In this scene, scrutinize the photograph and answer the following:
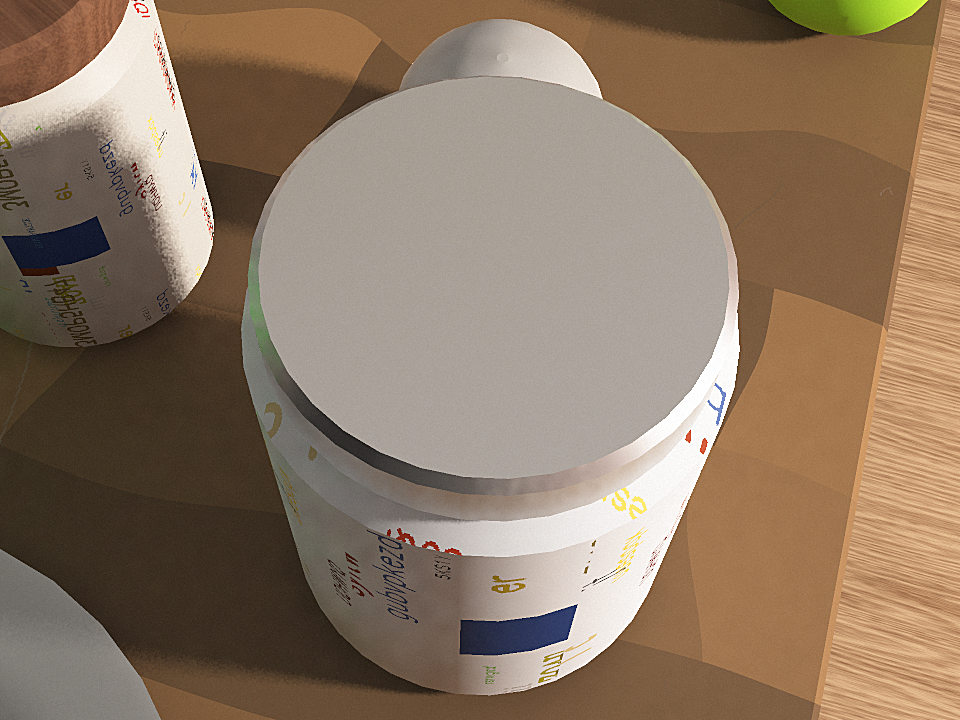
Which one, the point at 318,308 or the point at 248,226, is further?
the point at 248,226

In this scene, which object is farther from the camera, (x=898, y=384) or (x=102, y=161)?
(x=898, y=384)

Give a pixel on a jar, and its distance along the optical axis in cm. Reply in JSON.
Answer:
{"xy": [488, 372], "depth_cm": 21.0}

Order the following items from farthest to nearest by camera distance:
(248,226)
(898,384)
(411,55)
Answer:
(898,384)
(411,55)
(248,226)

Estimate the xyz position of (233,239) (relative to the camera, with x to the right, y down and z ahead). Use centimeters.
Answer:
(-6.8, -3.3, 36.3)

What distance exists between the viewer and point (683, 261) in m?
0.220

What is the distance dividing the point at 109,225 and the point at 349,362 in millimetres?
116

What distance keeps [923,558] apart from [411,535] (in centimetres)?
86.2

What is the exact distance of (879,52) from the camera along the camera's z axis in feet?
1.310

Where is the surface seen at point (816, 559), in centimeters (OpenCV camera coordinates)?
(8.3, 4.9, 32.4)

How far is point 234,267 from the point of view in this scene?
14.14 inches

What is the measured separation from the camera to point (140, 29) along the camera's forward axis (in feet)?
0.911

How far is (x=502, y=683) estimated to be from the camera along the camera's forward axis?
0.292m

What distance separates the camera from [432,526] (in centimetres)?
21.6

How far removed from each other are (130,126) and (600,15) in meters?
0.173

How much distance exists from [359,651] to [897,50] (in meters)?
0.243

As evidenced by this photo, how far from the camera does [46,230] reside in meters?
0.293

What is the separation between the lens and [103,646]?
0.295 meters
